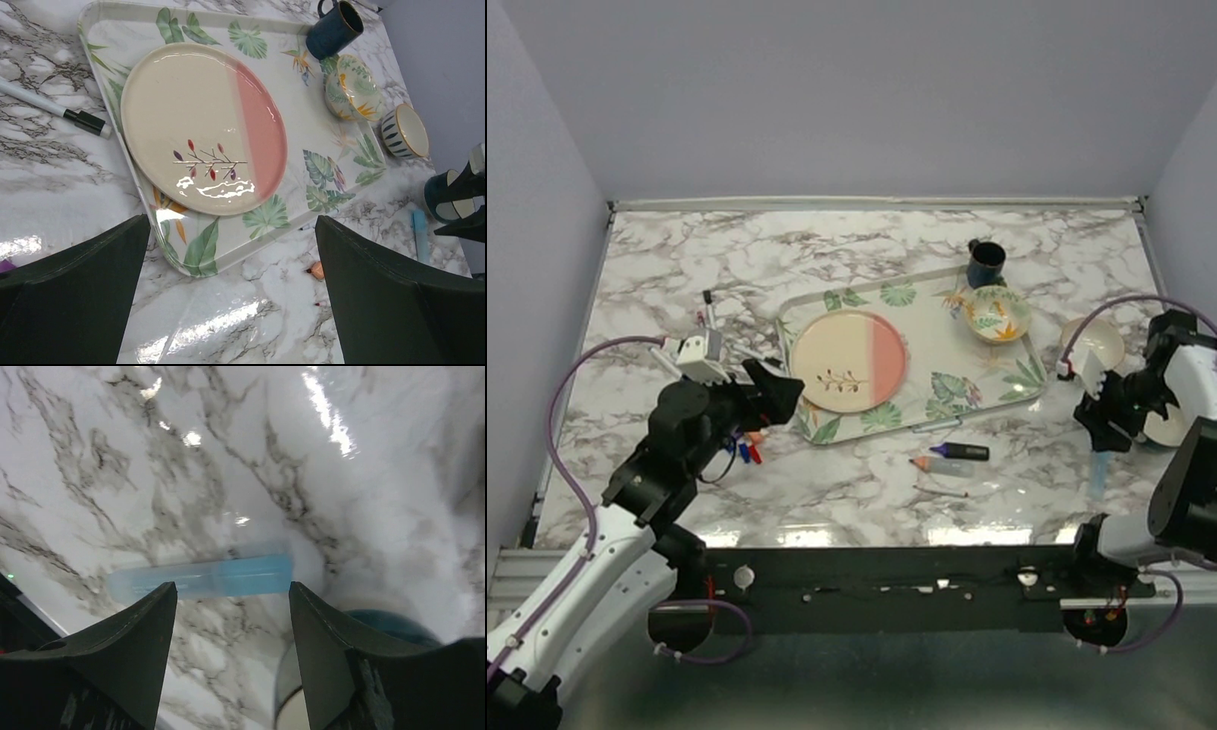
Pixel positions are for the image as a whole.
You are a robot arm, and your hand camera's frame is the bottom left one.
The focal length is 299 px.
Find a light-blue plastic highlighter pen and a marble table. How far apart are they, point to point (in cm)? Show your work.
Light-blue plastic highlighter pen: pixel (205, 579), depth ≈ 17.8 cm
Marble table: pixel (113, 457), depth ≈ 16.1 cm
Offset across the image ≈ 8.3 cm
Depth offset = 17.8 − 16.1 = 1.7 cm
Distance = √(offset across the image² + depth offset²) = √(8.3² + 1.7²) = 8.5 cm
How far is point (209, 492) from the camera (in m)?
0.168
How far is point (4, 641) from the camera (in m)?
0.232
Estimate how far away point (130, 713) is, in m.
0.088
